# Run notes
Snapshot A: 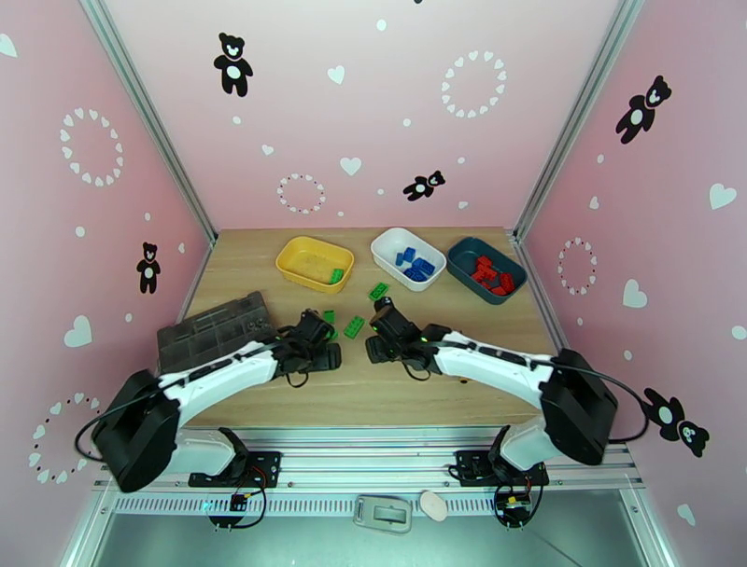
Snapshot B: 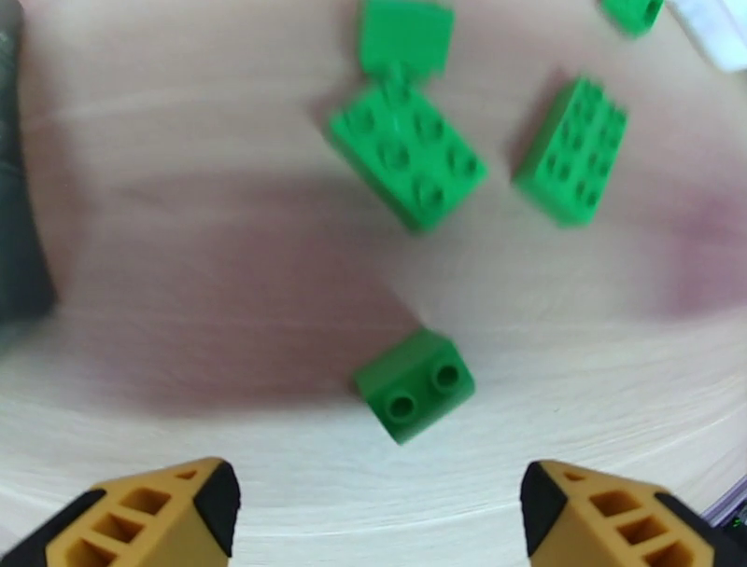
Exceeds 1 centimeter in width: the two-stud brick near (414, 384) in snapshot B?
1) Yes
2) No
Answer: 1)
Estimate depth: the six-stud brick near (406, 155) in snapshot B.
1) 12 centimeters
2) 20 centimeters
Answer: 1)
